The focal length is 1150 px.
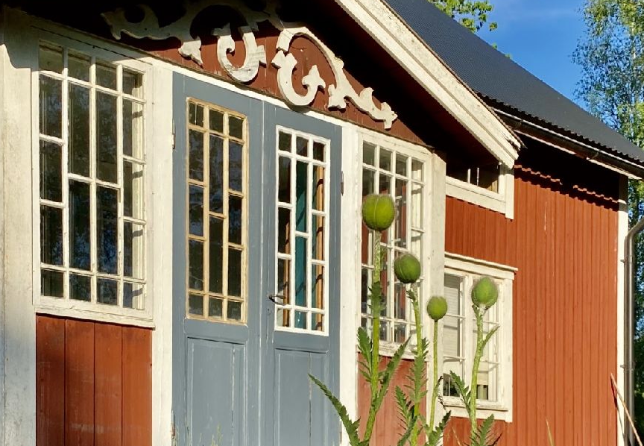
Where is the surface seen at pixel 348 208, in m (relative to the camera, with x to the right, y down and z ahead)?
(0.18, -0.10, 8.02)

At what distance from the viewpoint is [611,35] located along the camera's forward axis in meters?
26.1

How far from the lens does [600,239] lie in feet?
38.9

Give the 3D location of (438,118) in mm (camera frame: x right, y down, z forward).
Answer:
(884, -793, 8765)

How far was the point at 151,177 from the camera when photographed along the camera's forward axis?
21.9 ft

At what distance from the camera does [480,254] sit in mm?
10108

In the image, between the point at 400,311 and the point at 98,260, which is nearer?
the point at 98,260

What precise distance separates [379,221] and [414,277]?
152 mm

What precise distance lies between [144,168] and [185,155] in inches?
13.0

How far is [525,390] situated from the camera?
10462 millimetres

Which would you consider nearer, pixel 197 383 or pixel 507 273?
pixel 197 383

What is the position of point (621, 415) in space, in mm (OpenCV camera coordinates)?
(3076, 1972, 11788)

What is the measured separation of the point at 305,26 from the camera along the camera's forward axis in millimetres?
7799

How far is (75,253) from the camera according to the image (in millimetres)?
6230

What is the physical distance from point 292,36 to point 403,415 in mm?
5735

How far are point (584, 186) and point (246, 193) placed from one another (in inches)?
212

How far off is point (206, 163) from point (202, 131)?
0.64ft

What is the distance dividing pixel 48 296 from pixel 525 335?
5.65m

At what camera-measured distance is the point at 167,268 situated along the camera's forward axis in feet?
21.9

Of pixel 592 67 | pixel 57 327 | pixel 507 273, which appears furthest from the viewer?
pixel 592 67

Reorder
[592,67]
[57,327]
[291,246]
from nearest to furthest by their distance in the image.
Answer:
1. [57,327]
2. [291,246]
3. [592,67]

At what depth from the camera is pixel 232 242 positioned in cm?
720

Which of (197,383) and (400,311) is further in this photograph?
(400,311)
